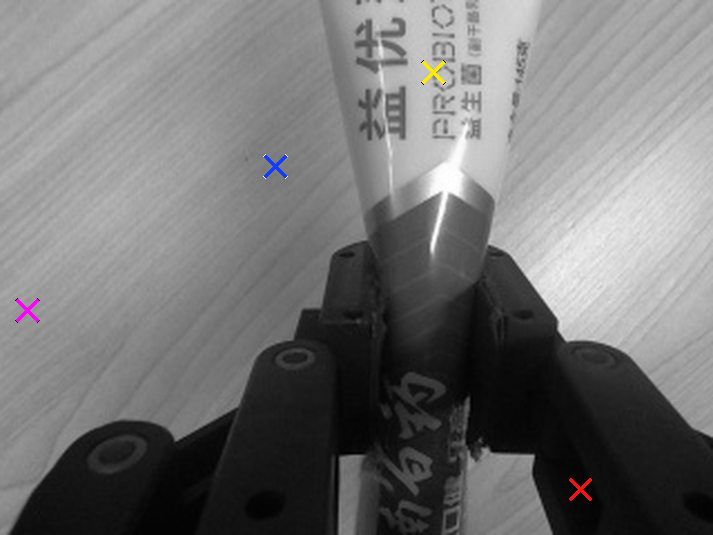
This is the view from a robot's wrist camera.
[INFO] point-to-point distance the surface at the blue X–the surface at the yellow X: 11 centimetres
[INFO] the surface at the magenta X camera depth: 18 centimetres
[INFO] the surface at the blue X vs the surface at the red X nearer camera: the surface at the red X
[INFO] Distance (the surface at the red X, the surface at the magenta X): 19 centimetres
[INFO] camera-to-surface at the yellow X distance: 7 centimetres
